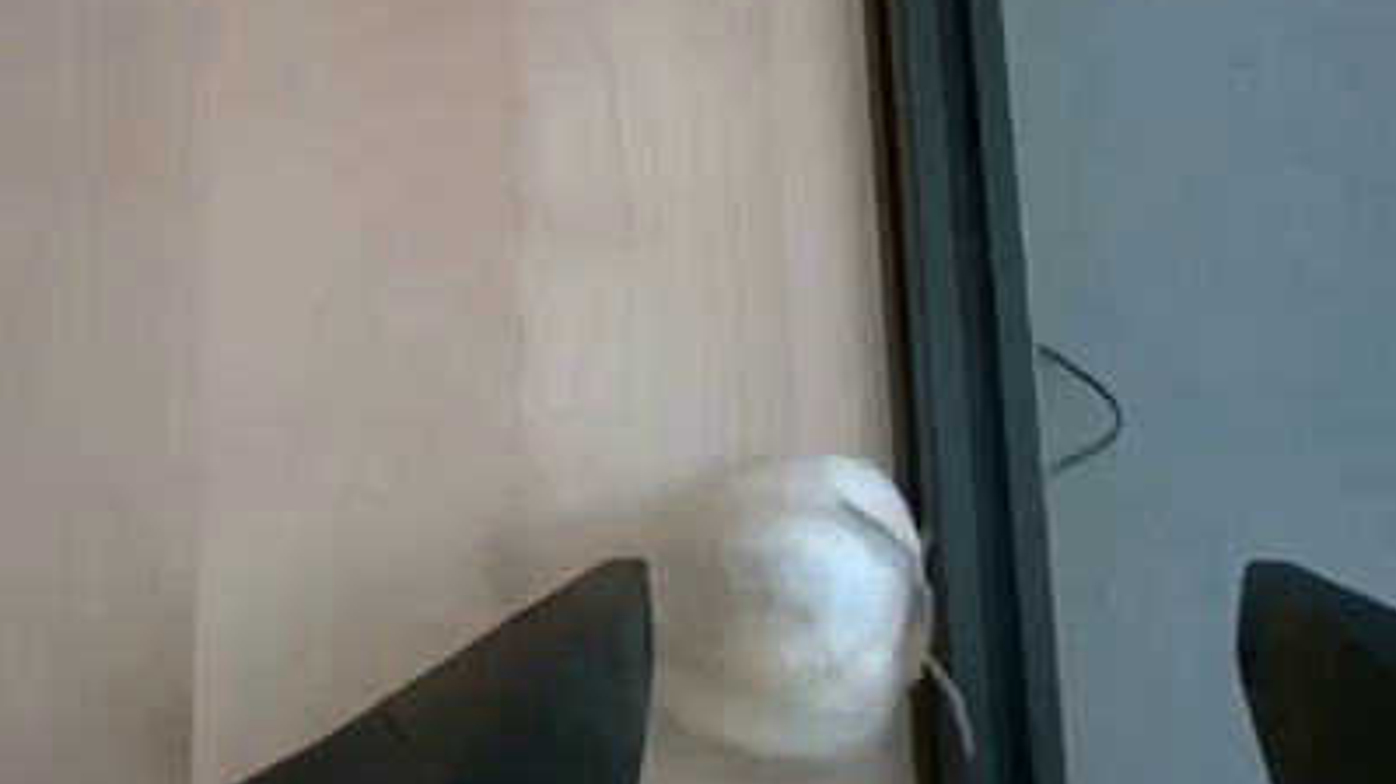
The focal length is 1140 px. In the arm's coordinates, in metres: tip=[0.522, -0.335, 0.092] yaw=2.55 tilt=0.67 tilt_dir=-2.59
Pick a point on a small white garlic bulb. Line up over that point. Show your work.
Small white garlic bulb: at (781, 607)
Where the gripper would land: (822, 631)
Error right in the image ≈ -0.005 m
Error up in the image ≈ 0.002 m
Image right, in the arm's axes = (cos(yaw), sin(yaw)) = (cos(2.55), sin(2.55)) = (-0.830, 0.558)
Image up, in the arm's axes = (-sin(yaw), cos(yaw)) = (-0.558, -0.830)
Move = error right × image right + error up × image up = -0.005 × (-0.830, 0.558) + 0.002 × (-0.558, -0.830) = (0.003, -0.004) m
New position = tip + move = (0.522, -0.335) + (0.003, -0.004) = (0.525, -0.339) m
Length of the move = √(0.003² + (-0.004)²) = 0.005 m
Lined up already (within 0.02 m)? 0.005 < 0.02, so yes
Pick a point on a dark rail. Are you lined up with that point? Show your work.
Dark rail: at (939, 201)
Where the gripper would land: (822, 631)
Error right in the image ≈ 0.028 m
Error up in the image ≈ 0.074 m
Image right, in the arm's axes = (cos(yaw), sin(yaw)) = (cos(2.55), sin(2.55)) = (-0.830, 0.558)
Image up, in the arm's axes = (-sin(yaw), cos(yaw)) = (-0.558, -0.830)
Move = error right × image right + error up × image up = 0.028 × (-0.830, 0.558) + 0.074 × (-0.558, -0.830) = (-0.065, -0.046) m
New position = tip + move = (0.522, -0.335) + (-0.065, -0.046) = (0.457, -0.381) m
Length of the move = √((-0.065)² + (-0.046)²) = 0.080 m
Lined up (within 0.02 m)? 0.080 ≥ 0.02, so no
